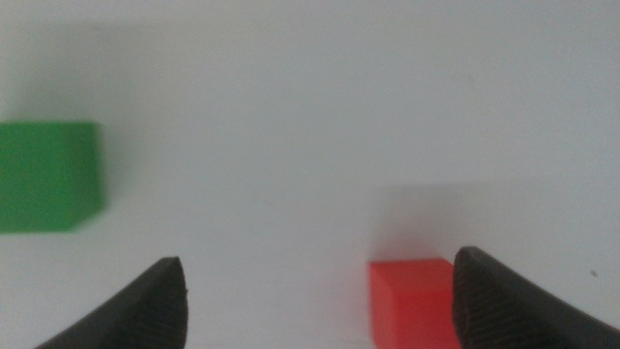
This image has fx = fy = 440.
In this photo, does the spot at pixel 170,78 lie less than 400mm from the point the shot was taken from?
A. No B. Yes
B
In this photo, does the spot at pixel 479,83 lie less than 100mm from the point the shot was taken from?
A. No B. Yes
A
In this photo, does the spot at pixel 506,80 lie less than 600mm from the point the shot was taken from?
A. No B. Yes
B
In this photo, does the spot at pixel 366,75 lie less than 500mm from the point the shot was taken from?
A. Yes B. No
A
In this photo, does the spot at pixel 78,28 lie less than 120mm from the point the shot was taken from?
A. No B. Yes
A
